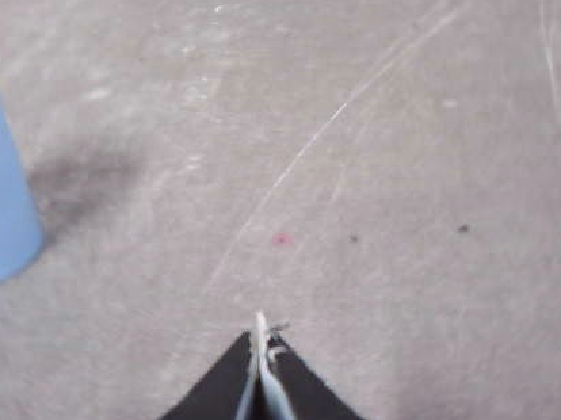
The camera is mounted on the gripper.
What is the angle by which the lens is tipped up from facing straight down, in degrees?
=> 51
